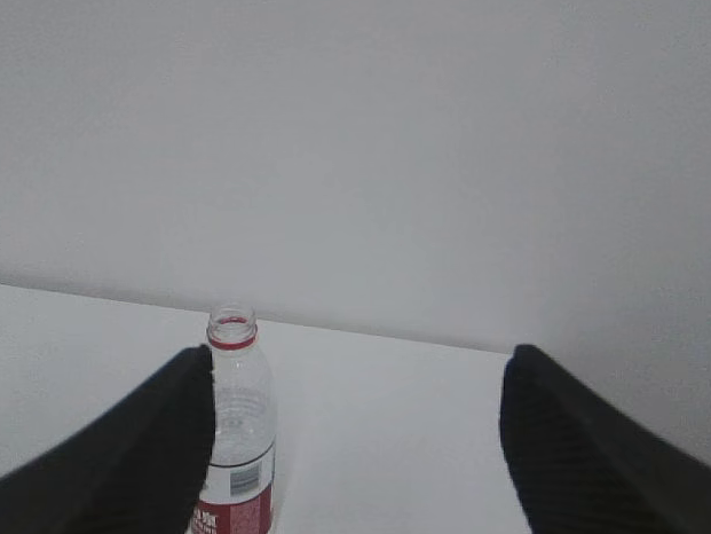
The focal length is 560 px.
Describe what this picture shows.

A clear plastic bottle with a red and white label stands on a white surface in front of a plain pale wall, with two dark, blurry gripper fingers at the lower left and right.

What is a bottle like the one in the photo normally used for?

Holding drinks.

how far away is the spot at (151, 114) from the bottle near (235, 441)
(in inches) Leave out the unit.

15.6

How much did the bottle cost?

Can't tell from the photo.

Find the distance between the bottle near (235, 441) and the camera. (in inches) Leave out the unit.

14.3

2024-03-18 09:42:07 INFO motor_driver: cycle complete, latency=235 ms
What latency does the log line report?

235 ms

